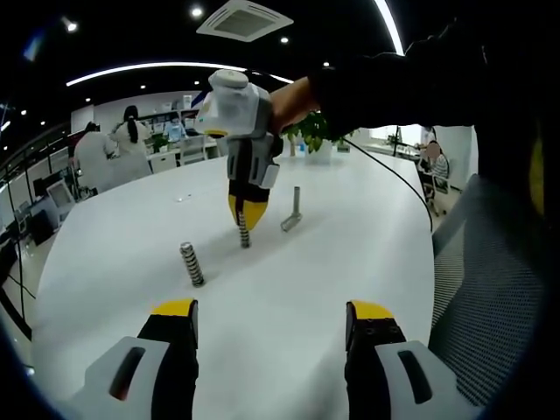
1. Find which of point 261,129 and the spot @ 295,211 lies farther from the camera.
the spot @ 295,211
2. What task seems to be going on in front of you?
Someone seems to be using a hand-held gripper to pick up or place a small metal spring on the table.
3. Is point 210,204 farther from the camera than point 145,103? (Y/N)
N
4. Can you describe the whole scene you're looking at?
You are looking across a white table in a bright office or lab, with your own yellow-tipped fingers at the bottom of the view. A person's arm holds another grey and yellow gripper over some small metal parts on the table. Behind it are people, shelves, a green plant and ceiling lights.
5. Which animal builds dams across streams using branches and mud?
The beaver.
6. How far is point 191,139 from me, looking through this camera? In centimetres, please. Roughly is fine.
roughly 267 cm
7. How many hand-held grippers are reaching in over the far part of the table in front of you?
One hand-held gripper is reaching in over the table.
